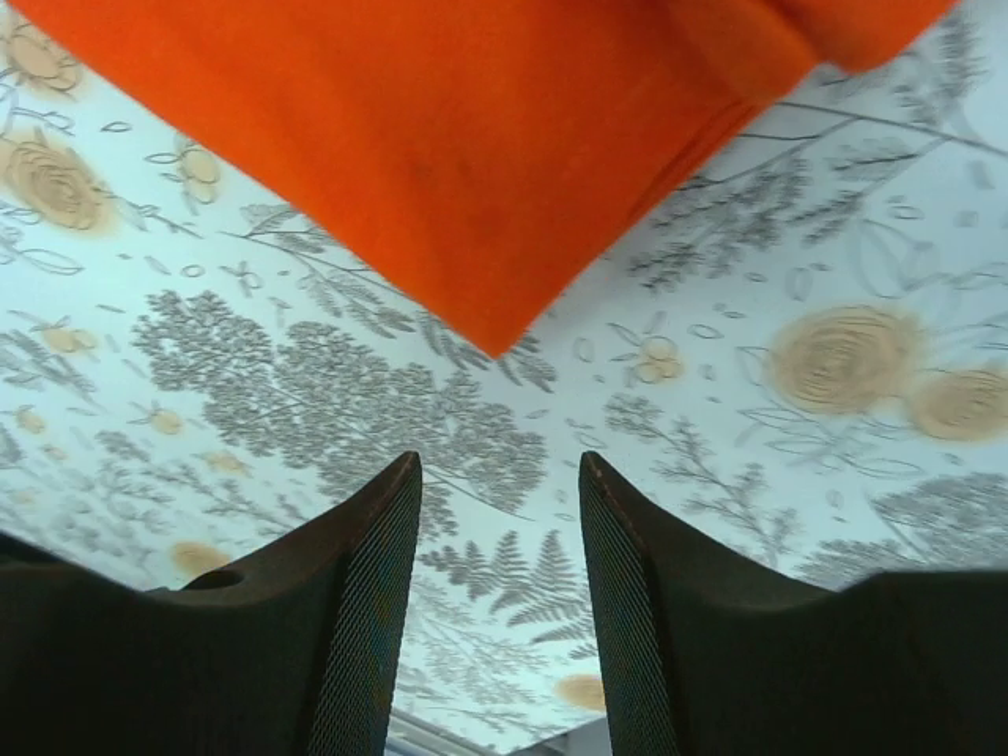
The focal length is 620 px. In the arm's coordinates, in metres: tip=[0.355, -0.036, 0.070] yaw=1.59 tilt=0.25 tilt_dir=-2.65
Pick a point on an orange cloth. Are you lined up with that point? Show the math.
Orange cloth: pixel (478, 142)
Where the gripper would land: (521, 338)
Gap right in the image ≈ -0.011 m
Gap up in the image ≈ 0.062 m
Image right, in the arm's axes = (cos(yaw), sin(yaw)) = (cos(1.59), sin(1.59)) = (-0.019, 1.000)
Image up, in the arm's axes = (-sin(yaw), cos(yaw)) = (-1.000, -0.019)
Move = gap right × image right + gap up × image up = -0.011 × (-0.019, 1.000) + 0.062 × (-1.000, -0.019) = (-0.062, -0.012) m
New position = tip + move = (0.355, -0.036) + (-0.062, -0.012) = (0.293, -0.048) m
Distance to move = √((-0.062)² + (-0.012)²) = 0.063 m
Lined up (within 0.02 m)? 0.063 ≥ 0.02, so no
